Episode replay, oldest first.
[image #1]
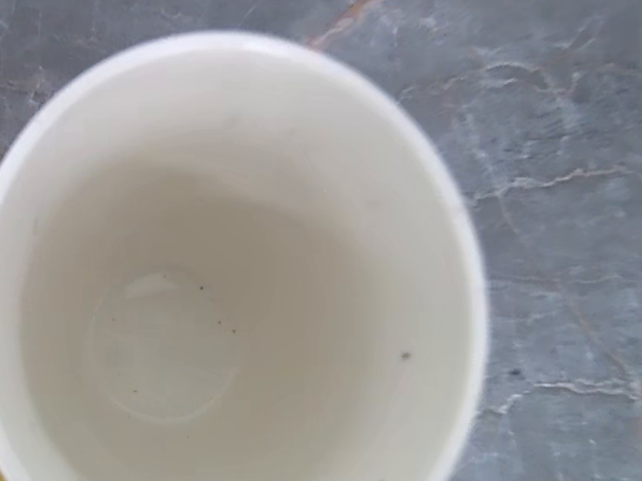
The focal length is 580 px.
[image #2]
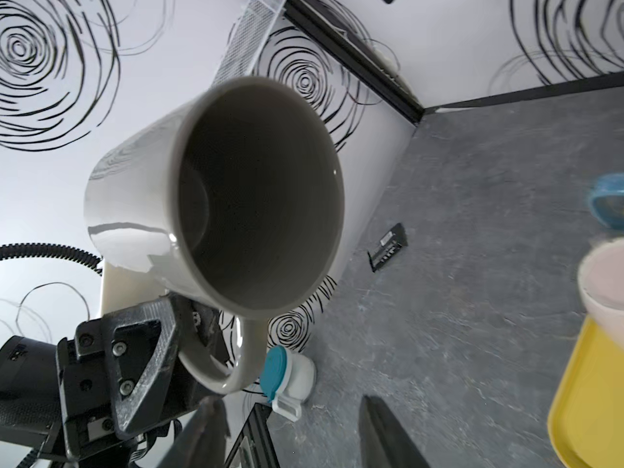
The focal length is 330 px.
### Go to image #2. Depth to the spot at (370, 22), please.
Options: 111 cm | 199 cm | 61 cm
61 cm

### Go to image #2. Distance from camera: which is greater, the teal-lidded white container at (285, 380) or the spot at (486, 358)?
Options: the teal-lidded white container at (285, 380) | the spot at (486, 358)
the teal-lidded white container at (285, 380)

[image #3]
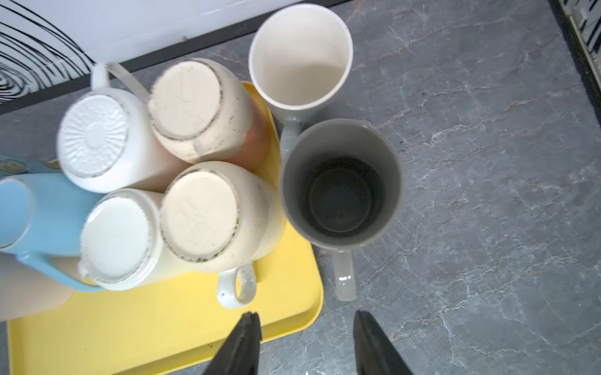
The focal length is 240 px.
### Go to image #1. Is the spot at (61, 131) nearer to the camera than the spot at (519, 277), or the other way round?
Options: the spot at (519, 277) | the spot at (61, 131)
the spot at (61, 131)

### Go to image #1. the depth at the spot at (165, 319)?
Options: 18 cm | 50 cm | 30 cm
18 cm

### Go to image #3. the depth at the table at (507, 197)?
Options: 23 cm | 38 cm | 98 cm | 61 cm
23 cm

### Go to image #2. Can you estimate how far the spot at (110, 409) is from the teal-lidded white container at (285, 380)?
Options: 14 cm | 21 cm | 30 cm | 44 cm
44 cm

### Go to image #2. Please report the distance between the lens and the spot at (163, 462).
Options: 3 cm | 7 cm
7 cm

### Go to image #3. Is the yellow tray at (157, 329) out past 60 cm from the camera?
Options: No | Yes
No

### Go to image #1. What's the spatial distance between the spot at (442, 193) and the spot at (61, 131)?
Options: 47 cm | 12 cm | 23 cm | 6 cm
6 cm

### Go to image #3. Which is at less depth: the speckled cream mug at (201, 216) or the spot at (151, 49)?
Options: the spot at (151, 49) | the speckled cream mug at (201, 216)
the speckled cream mug at (201, 216)

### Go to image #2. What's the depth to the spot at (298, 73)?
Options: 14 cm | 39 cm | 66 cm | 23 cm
66 cm

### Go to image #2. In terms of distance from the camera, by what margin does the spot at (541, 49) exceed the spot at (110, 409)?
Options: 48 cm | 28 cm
28 cm

